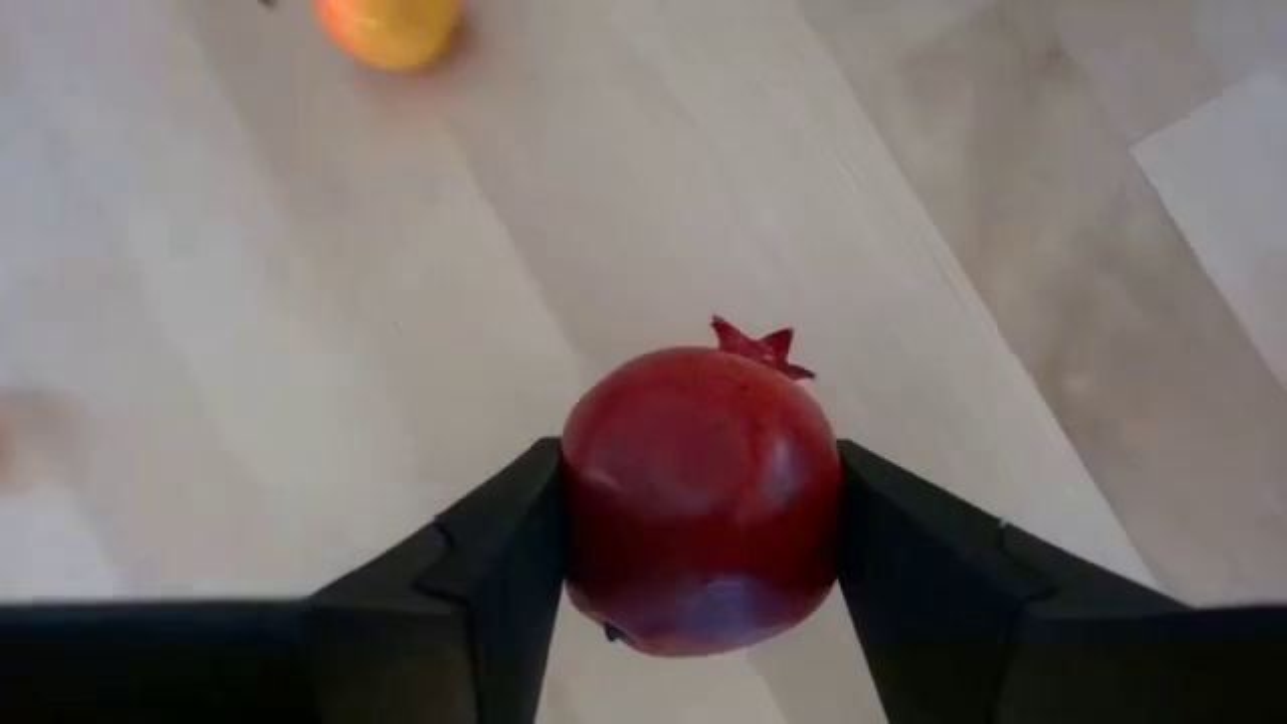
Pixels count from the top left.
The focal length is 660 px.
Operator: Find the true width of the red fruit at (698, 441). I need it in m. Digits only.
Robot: 0.039
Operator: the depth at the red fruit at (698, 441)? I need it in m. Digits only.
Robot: 0.091
